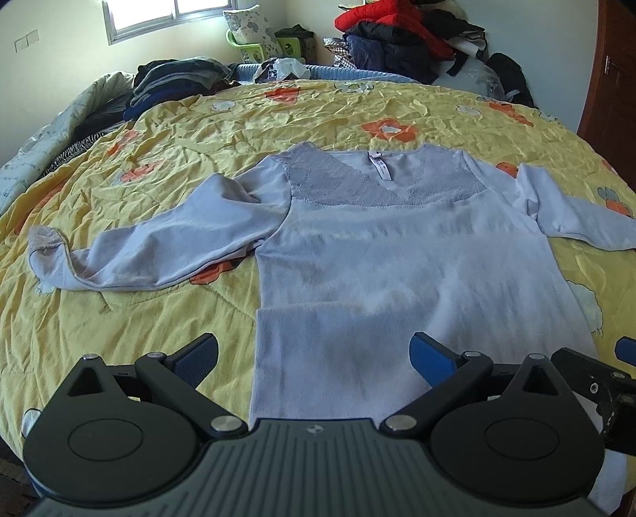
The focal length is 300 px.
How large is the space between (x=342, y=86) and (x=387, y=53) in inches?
36.57

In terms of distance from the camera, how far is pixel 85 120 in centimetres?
73.2

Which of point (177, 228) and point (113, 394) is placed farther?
point (177, 228)

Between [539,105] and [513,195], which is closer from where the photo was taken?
[513,195]

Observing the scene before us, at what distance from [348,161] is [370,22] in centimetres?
147.2

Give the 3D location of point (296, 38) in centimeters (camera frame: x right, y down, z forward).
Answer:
(-14.2, -181.6, 188.6)

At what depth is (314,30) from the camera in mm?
2075

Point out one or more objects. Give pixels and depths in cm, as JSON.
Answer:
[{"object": "yellow flowered quilt", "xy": [318, 115], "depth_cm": 50.3}]

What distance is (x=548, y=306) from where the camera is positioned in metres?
0.20

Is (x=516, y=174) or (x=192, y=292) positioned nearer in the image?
(x=192, y=292)

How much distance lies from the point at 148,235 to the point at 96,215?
0.501 ft

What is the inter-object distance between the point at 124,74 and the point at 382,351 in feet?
4.51

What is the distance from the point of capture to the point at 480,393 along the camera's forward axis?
0.08 meters

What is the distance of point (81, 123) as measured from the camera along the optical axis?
71.8 centimetres

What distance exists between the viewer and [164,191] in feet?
1.18

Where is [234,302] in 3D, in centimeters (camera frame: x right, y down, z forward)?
(-6.5, 3.1, 23.6)

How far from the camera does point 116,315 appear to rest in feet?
0.74

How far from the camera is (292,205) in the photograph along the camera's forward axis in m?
0.30
